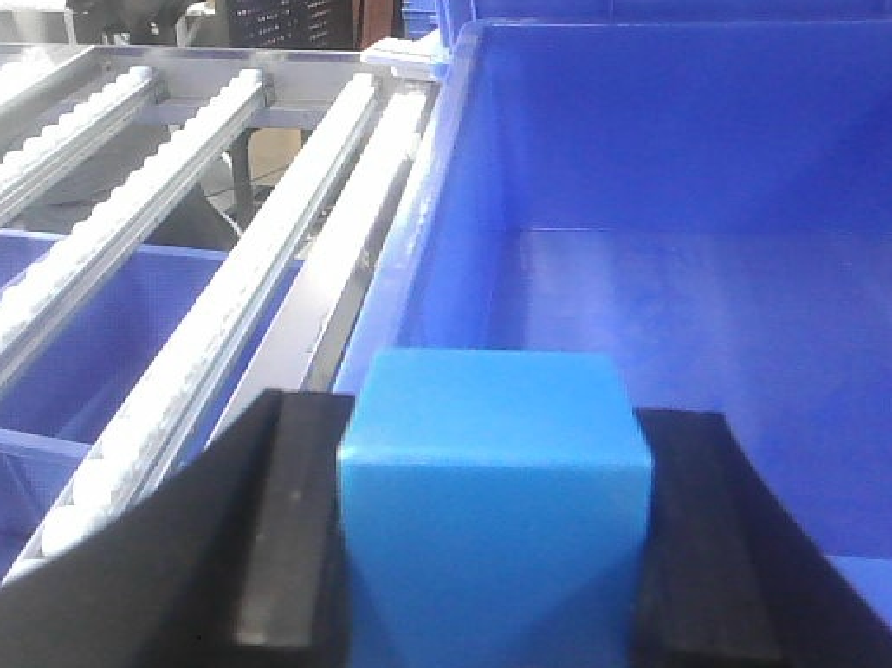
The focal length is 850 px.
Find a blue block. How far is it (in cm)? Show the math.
Position in the image: (492, 525)
Opposite edges: (344, 532), (642, 534)
Size in the image = √((642 − 344)² + (534 − 532)²) = 298 px
Actual size ≈ 3.1 cm
Depth = focal length × actual size / size in the image = 850 × 3.1 / 298 = 8.8 cm
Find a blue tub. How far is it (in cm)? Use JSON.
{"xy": [717, 298], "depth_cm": 59.5}
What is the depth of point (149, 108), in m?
1.150
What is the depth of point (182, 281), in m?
1.106
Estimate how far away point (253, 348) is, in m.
0.667
